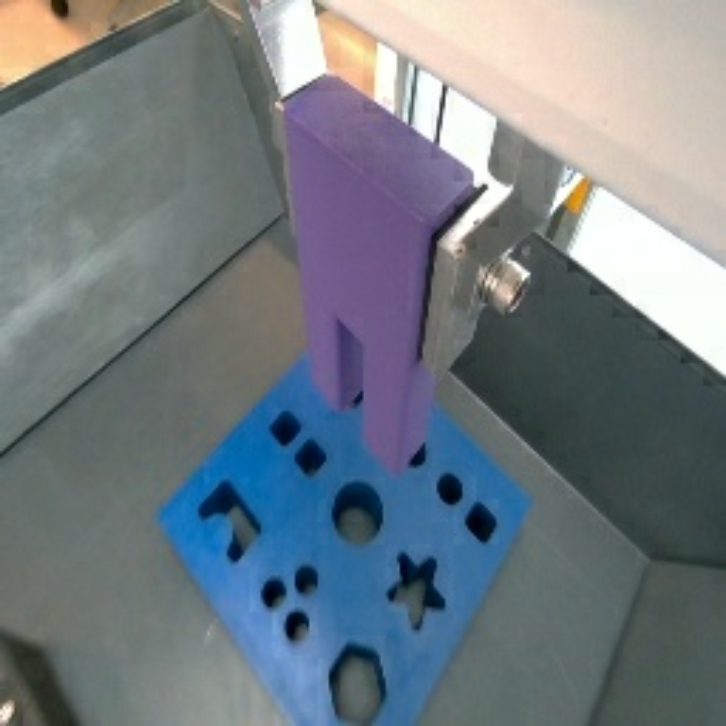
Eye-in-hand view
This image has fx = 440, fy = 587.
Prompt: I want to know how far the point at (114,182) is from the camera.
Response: 48 centimetres

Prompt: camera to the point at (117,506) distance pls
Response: 42 centimetres

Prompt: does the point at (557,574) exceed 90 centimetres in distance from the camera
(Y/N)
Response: N

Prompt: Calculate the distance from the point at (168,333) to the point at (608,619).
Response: 50 centimetres

